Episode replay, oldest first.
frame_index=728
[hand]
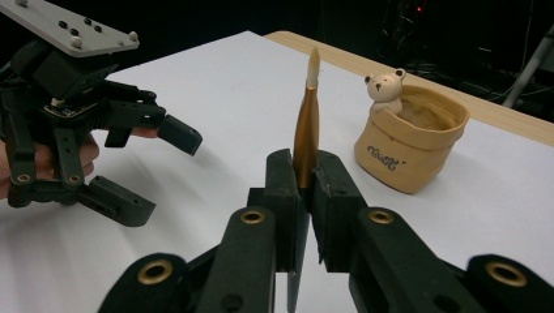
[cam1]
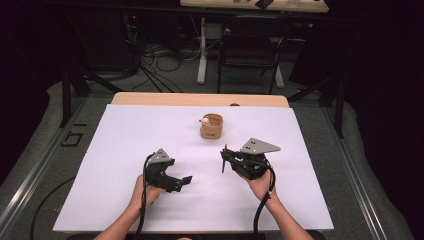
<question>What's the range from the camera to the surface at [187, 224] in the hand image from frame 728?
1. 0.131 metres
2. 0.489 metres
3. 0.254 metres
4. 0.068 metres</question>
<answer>3. 0.254 metres</answer>
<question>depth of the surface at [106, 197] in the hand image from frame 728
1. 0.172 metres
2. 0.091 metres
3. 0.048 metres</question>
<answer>1. 0.172 metres</answer>
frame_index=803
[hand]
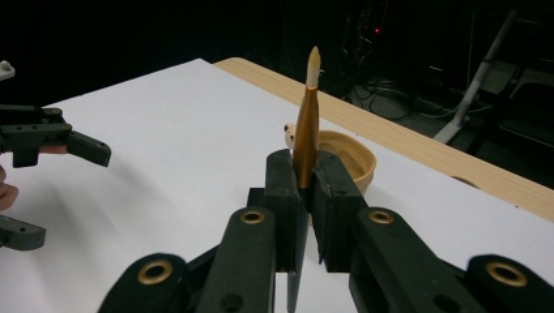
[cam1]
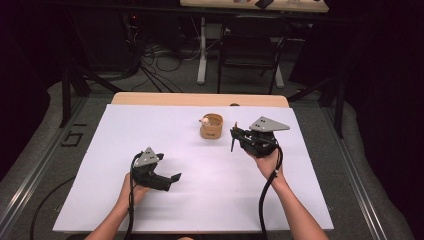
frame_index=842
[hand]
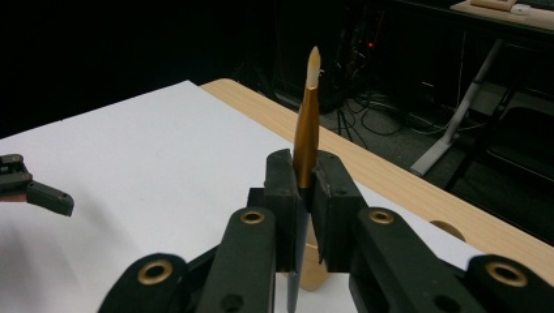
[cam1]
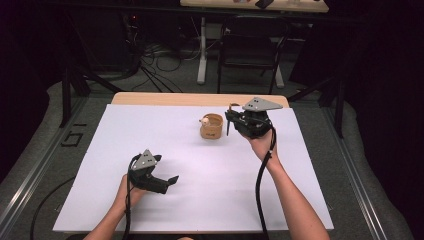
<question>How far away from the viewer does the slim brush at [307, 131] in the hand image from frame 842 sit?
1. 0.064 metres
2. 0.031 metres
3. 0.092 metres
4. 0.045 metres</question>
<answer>3. 0.092 metres</answer>
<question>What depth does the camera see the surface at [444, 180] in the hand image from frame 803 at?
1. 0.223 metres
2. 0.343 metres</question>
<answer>2. 0.343 metres</answer>
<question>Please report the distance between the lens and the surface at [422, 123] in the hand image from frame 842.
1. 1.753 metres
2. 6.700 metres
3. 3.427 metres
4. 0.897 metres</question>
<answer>1. 1.753 metres</answer>
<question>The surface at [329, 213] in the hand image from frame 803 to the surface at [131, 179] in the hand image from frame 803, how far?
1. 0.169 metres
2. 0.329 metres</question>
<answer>2. 0.329 metres</answer>
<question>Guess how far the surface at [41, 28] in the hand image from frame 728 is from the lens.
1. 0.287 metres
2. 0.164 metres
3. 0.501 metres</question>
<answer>2. 0.164 metres</answer>
